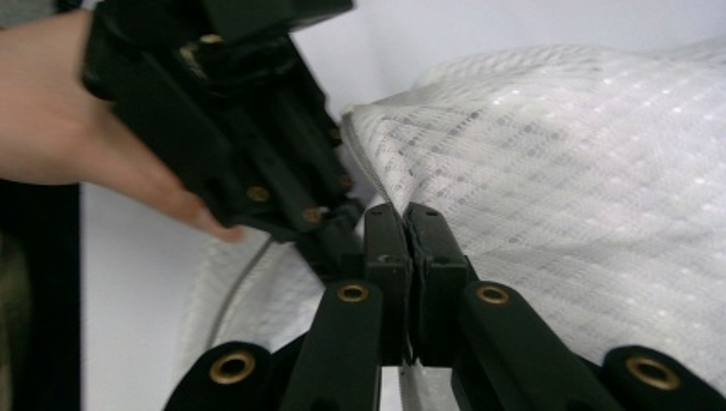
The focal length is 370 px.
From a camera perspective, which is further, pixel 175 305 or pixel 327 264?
pixel 175 305

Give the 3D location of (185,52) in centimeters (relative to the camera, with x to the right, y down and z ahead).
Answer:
(-5.3, -4.7, 11.1)

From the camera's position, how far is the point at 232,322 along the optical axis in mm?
176

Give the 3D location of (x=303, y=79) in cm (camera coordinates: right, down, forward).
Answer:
(-2.3, -5.1, 15.0)

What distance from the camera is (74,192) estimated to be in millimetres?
344

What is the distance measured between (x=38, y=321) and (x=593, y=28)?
0.479m

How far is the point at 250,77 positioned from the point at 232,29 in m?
0.032

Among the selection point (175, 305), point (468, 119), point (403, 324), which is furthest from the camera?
point (175, 305)

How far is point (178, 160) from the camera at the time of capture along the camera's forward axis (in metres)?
0.121

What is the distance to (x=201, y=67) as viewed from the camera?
0.376 feet

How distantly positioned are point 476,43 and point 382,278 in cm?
23.4

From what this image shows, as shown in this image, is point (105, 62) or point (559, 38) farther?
point (559, 38)

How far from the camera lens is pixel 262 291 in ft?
0.583

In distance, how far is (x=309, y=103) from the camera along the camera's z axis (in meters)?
0.152

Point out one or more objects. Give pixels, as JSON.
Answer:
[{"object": "cloth", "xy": [581, 197]}]

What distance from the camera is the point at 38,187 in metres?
0.338

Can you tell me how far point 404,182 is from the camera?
0.128 m

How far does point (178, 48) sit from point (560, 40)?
254mm
